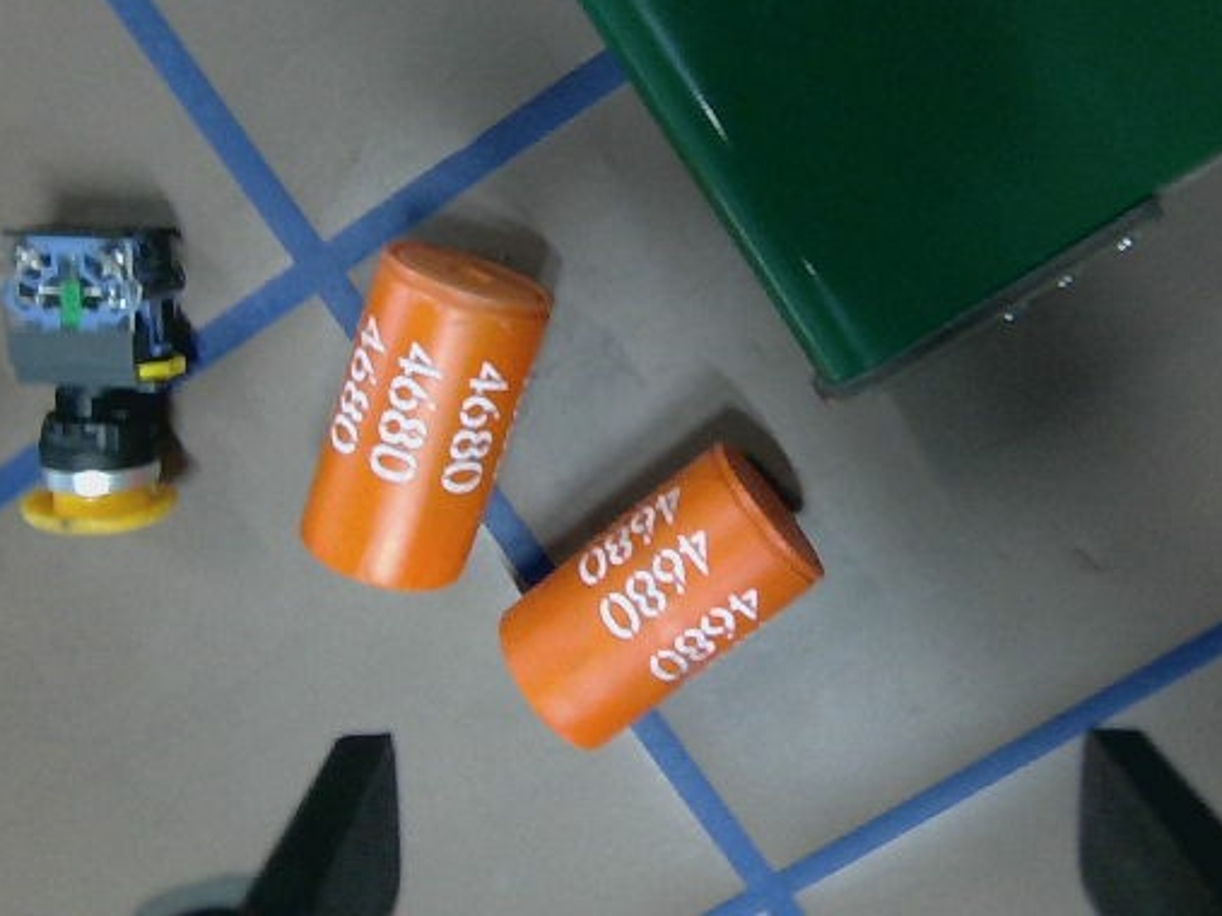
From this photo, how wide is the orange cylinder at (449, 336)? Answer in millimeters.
43 mm
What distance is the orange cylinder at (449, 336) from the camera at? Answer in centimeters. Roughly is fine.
27 cm
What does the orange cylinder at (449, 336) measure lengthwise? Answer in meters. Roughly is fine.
0.09 m
